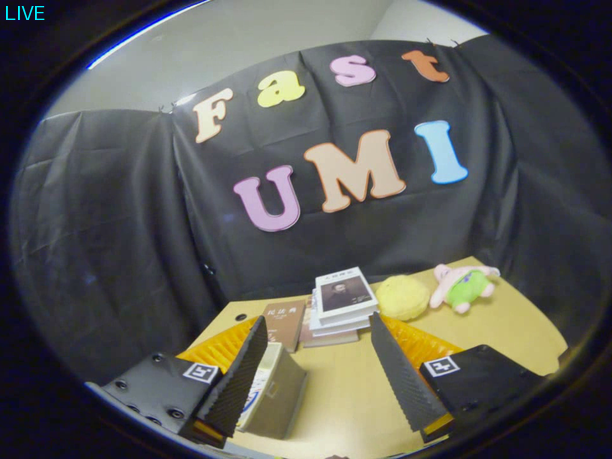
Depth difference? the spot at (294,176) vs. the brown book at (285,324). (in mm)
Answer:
255
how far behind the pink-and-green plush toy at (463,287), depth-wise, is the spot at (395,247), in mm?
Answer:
406
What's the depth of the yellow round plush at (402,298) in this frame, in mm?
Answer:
501
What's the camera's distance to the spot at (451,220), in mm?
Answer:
725
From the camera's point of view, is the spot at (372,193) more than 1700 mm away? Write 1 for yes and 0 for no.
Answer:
0
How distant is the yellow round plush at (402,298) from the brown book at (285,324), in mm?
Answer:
377
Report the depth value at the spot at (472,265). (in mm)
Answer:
665
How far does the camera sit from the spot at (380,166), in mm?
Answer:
760
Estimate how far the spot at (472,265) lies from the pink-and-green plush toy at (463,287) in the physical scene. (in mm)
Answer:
355
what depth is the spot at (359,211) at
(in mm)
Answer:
841
